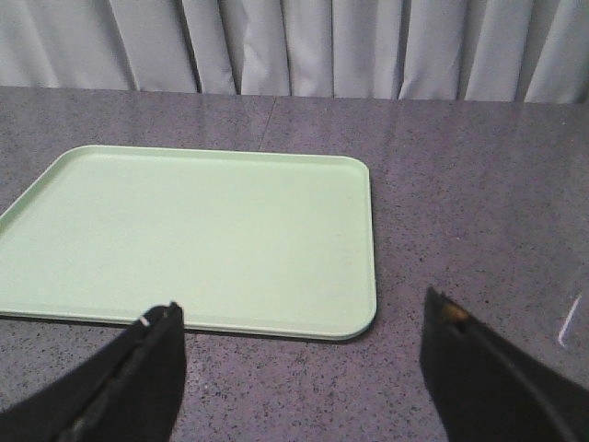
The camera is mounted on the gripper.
> whats the distance gripper tips -> the light green tray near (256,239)
Measure in centimetres.
Around 33.1 centimetres, I'd say.
